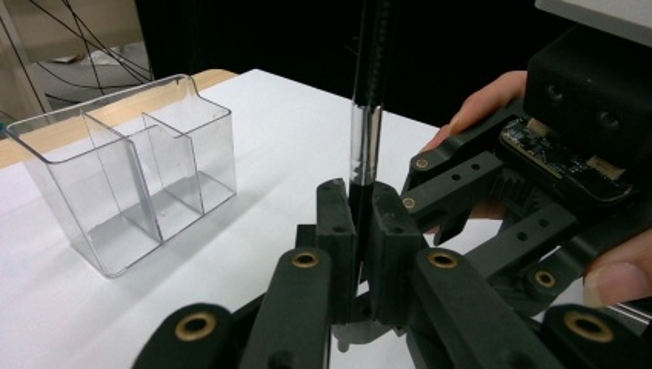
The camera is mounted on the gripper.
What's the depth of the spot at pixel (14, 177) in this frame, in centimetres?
31.1 centimetres
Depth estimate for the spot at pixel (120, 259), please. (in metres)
0.239 metres
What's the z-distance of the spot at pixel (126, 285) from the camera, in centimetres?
23.5 centimetres
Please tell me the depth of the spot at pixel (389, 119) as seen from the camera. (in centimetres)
46.3 centimetres
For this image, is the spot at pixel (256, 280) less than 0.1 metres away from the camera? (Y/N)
N
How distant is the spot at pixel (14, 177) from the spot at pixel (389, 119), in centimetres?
41.9 centimetres
